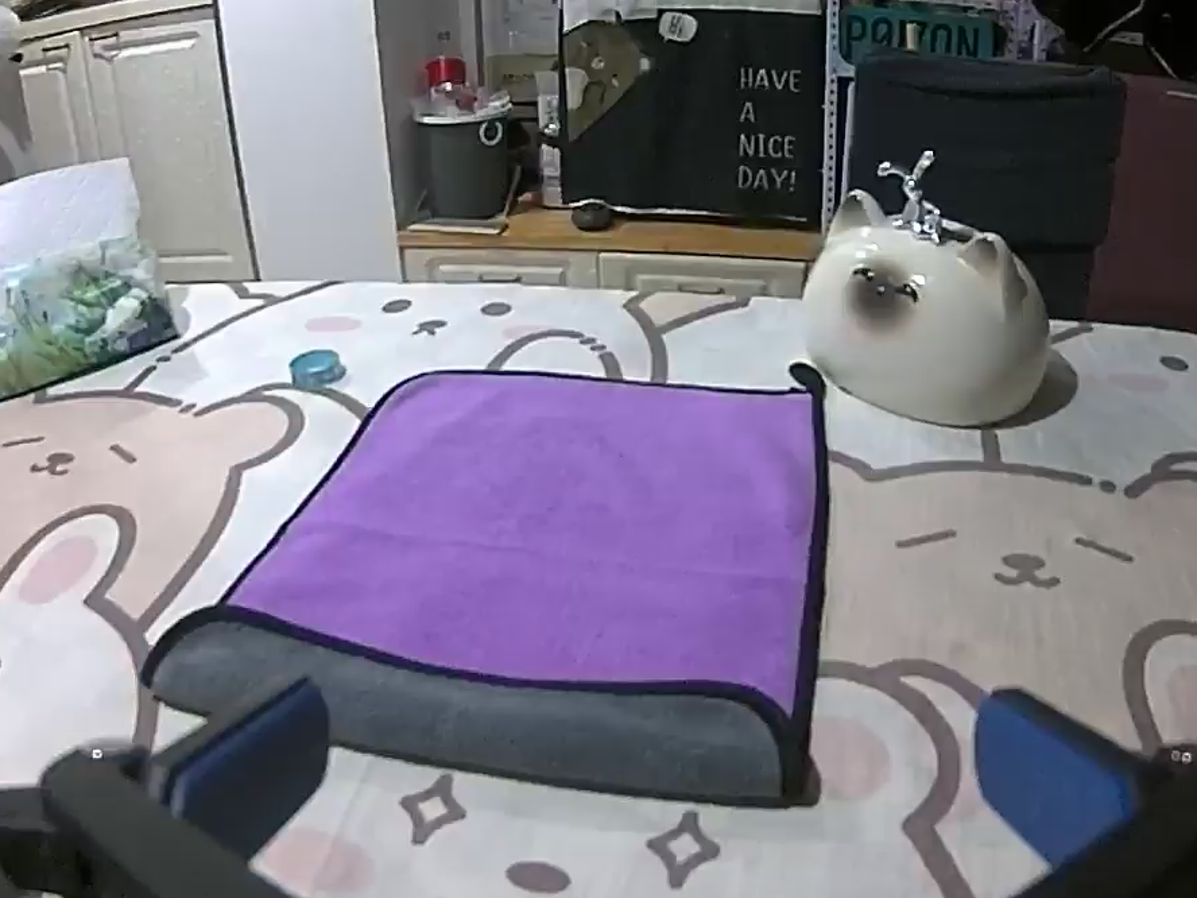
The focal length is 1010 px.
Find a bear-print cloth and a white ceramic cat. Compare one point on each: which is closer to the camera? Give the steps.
Bear-print cloth: at (1182, 546), depth ≈ 51.1 cm
White ceramic cat: at (928, 328), depth ≈ 59.6 cm
Depths: 51.1 < 59.6
Closer: bear-print cloth
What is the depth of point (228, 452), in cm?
61.2
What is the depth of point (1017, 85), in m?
1.206
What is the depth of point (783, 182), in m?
2.247
